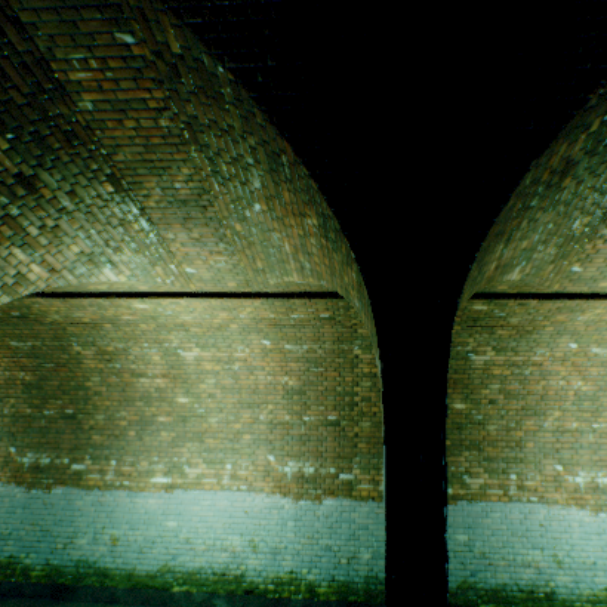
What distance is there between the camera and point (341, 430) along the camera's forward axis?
326 inches

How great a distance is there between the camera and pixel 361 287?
4.11 m

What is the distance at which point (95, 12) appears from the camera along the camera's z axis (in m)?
3.79

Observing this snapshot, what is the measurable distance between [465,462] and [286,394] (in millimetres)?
3377

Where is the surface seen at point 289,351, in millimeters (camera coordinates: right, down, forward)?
(-228, 865, 8140)

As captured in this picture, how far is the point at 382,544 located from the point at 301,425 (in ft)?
8.07

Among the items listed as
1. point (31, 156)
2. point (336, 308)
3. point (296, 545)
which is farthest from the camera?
point (296, 545)

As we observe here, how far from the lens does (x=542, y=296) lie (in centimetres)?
634

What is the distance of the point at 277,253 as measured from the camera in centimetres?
578

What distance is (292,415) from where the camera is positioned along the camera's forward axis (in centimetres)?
844

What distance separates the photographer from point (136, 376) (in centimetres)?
881

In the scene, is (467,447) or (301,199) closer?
(301,199)

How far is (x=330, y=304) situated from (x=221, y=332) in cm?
219

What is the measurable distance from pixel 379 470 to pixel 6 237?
629 cm

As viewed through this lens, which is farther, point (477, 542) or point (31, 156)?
point (477, 542)

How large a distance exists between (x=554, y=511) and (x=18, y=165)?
28.3ft

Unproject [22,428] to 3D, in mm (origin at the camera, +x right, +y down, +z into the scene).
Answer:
(-5361, 2450, 9219)

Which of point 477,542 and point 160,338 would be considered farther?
point 160,338

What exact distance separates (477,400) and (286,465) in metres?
3.57

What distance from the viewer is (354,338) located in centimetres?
780

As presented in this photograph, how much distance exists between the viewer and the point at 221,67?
3.79m

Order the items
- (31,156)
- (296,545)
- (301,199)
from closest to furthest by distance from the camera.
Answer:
(301,199), (31,156), (296,545)

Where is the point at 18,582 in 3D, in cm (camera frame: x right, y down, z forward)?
(-485, 478, 785)
